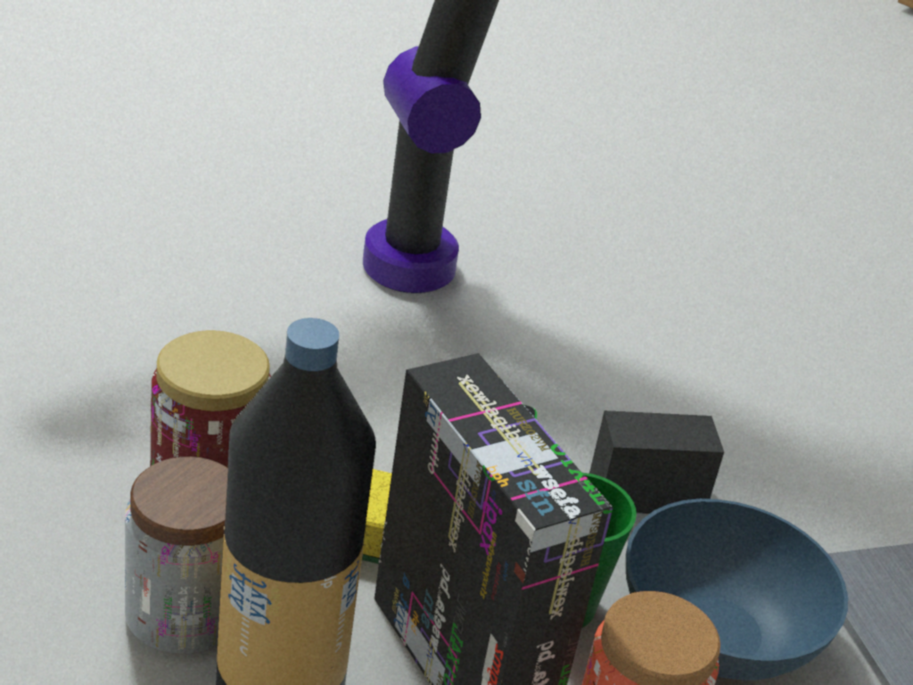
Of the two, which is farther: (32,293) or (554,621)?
(32,293)

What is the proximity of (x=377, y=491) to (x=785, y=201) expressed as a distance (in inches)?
29.60

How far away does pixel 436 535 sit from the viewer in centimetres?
100.9

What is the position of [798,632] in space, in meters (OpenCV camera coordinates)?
(0.257, 0.218, 1.133)

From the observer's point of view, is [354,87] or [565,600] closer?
[565,600]

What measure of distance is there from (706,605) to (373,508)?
0.268 meters

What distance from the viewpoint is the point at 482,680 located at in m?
0.990

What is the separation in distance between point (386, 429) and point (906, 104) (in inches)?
39.85

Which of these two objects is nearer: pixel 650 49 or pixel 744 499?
pixel 744 499

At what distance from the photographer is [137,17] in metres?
1.877

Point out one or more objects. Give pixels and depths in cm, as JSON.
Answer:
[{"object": "box", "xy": [485, 533], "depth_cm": 94.6}, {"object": "bottle", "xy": [295, 521], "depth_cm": 88.5}]

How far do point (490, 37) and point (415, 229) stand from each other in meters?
0.610

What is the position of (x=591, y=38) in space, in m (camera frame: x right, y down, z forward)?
(0.180, -0.404, 2.005)

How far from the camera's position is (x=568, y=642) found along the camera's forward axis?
3.210 ft

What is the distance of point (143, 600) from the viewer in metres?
1.032

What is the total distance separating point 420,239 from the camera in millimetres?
1445

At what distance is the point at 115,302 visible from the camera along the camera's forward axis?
138.6 centimetres

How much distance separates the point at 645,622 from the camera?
95.0 centimetres
